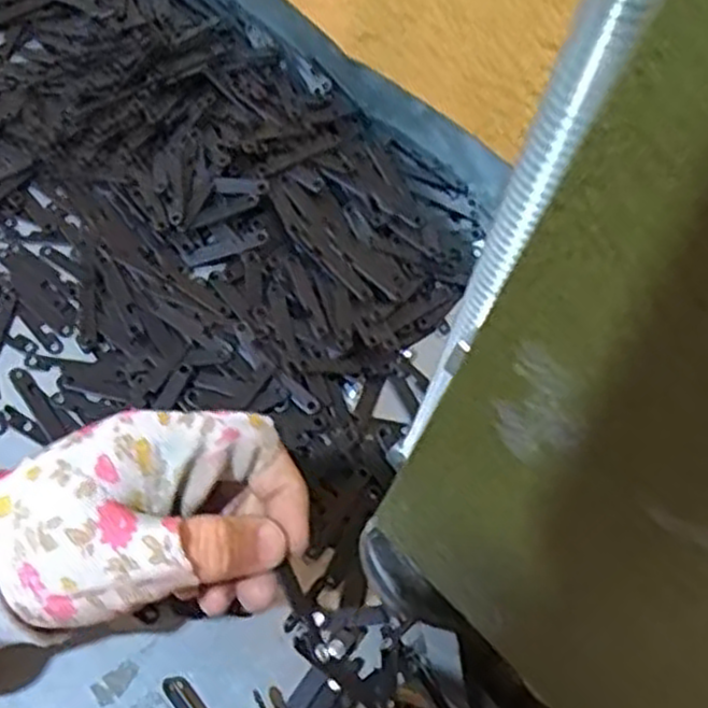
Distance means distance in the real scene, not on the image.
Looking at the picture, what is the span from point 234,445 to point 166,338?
14.8 centimetres

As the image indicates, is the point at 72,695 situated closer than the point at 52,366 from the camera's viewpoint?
Yes

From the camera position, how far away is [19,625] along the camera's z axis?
0.249 meters

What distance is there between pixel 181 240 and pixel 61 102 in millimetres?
119

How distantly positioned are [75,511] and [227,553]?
0.162 feet

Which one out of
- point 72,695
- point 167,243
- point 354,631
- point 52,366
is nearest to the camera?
point 72,695

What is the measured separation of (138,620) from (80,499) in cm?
11.6

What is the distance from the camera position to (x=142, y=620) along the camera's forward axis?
0.336 meters

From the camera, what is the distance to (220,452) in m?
0.269

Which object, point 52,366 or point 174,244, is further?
point 174,244

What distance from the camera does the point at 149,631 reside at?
1.098ft

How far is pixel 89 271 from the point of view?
424 mm

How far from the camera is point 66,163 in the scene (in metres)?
0.458

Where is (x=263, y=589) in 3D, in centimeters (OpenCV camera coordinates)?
(-3.1, 8.1, 27.5)

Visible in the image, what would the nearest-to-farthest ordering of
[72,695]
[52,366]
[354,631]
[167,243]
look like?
[72,695], [354,631], [52,366], [167,243]

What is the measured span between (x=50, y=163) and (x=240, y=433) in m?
0.258

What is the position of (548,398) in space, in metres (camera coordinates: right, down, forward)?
(0.019, 0.005, 0.088)

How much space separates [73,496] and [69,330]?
18.1cm

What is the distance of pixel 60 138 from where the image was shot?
0.465 metres

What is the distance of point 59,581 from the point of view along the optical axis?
237 millimetres

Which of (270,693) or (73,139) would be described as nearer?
(270,693)

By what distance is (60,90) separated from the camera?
48.6 centimetres

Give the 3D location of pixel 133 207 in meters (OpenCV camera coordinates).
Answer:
(-0.120, -0.078, 0.450)
